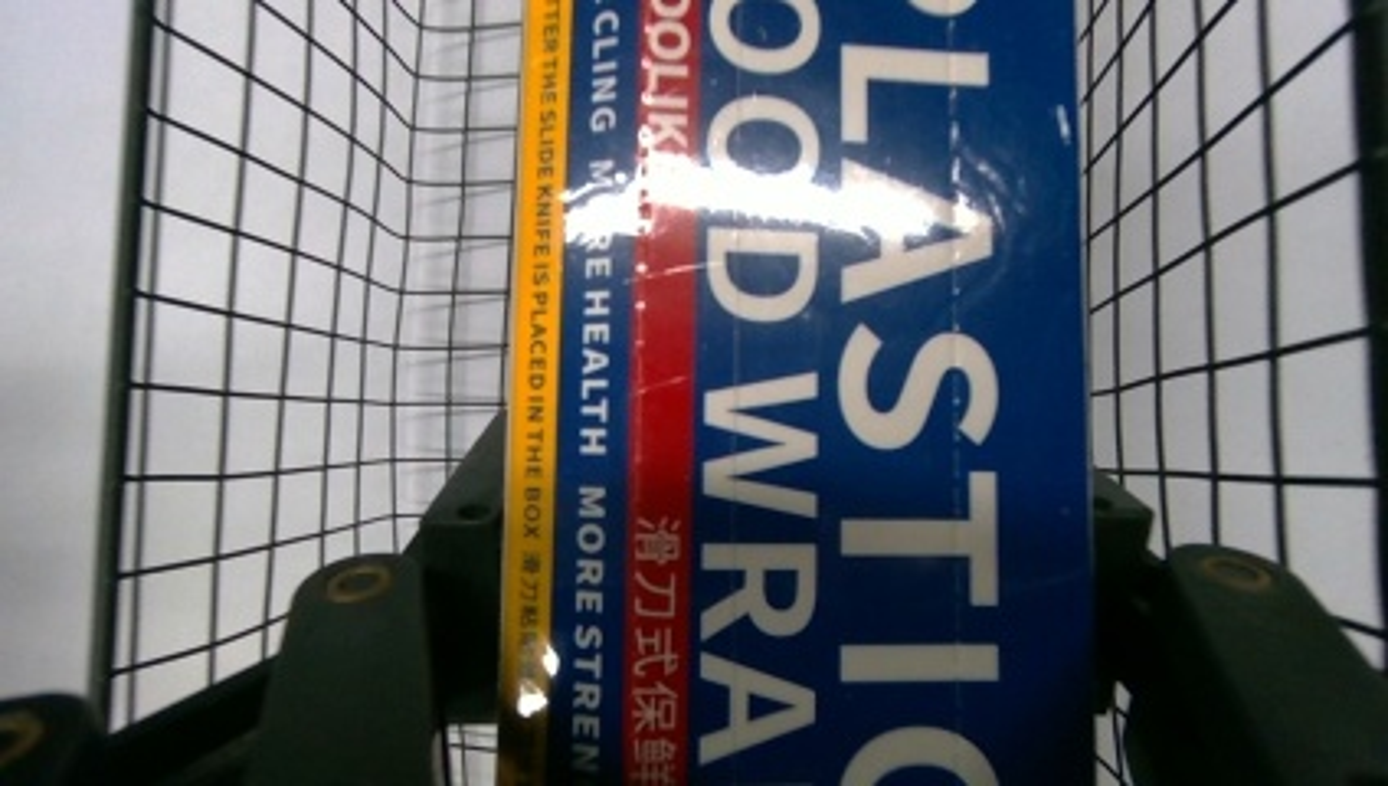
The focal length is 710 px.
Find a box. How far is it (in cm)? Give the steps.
Position in the image: (797, 614)
Edges: (512, 391), (1085, 391)
Apparent span = 1085 - 512 = 573 px
True span ≈ 4.5 cm
Distance from the camera = focal length · true span / apparent span = 710 · 4.5 / 573 = 5.6 cm
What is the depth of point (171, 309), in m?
0.191
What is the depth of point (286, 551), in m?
0.178
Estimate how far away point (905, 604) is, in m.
0.054
